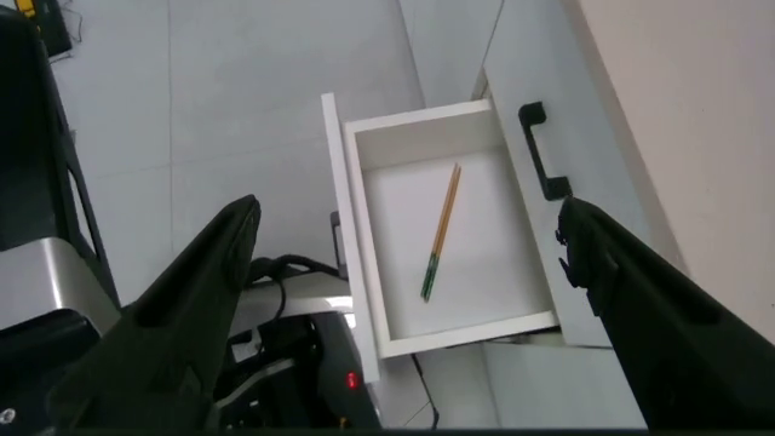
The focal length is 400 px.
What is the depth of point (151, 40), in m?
1.327
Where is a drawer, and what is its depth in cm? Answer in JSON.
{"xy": [396, 151], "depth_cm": 65.2}
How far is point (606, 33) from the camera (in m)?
0.269
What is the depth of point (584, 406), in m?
0.398
